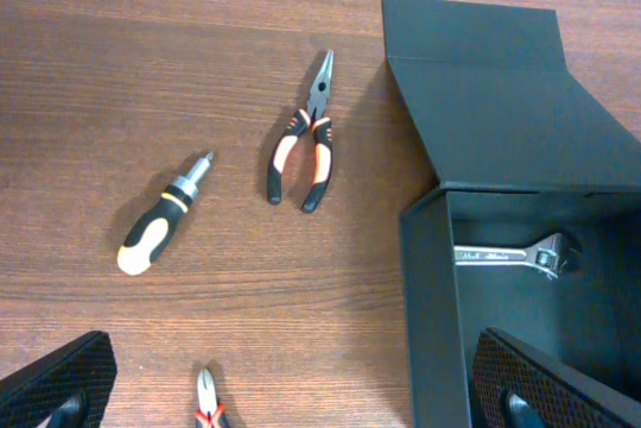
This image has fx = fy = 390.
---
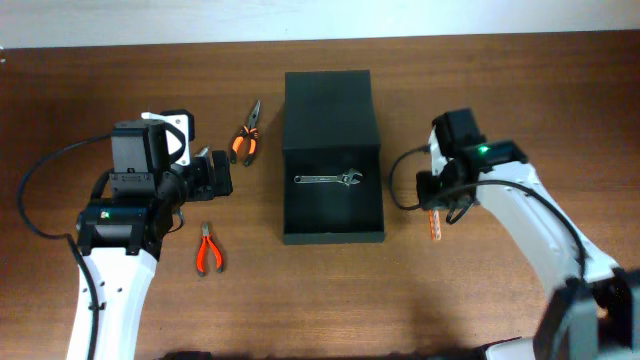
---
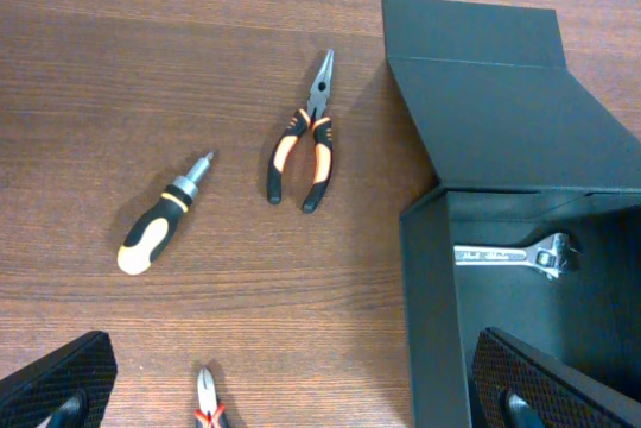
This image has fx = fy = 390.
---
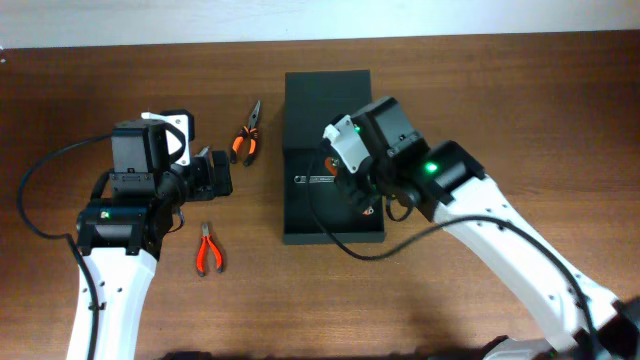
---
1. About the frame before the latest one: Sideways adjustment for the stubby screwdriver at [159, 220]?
10.4 cm to the left
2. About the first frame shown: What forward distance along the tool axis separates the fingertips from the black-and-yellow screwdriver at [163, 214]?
19.7 cm
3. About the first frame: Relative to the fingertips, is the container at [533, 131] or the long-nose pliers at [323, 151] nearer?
the long-nose pliers
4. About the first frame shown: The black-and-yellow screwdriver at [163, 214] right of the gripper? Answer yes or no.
no
